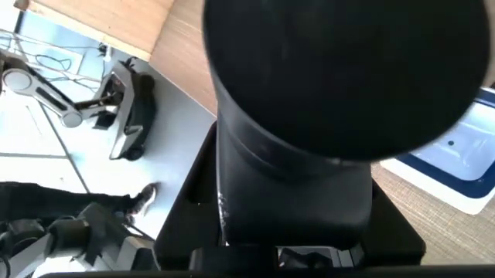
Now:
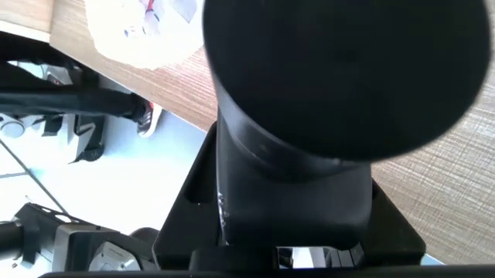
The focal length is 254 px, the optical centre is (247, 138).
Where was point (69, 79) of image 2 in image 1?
[130, 81]
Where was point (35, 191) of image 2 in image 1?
[71, 175]
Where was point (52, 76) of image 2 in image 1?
[115, 76]
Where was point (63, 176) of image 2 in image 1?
[100, 168]
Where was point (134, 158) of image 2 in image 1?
[172, 167]
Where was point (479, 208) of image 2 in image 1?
out of view
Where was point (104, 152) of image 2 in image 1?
[144, 154]
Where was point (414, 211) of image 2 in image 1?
out of view
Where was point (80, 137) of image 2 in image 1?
[127, 136]
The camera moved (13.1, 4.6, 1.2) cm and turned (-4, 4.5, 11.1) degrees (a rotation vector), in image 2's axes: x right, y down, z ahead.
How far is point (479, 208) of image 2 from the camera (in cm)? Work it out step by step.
Same point in image 1: out of view, so can't triangulate
Depth ≈ 22.2 cm
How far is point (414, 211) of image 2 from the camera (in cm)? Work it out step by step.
Same point in image 1: out of view, so can't triangulate
Depth ≈ 24.6 cm
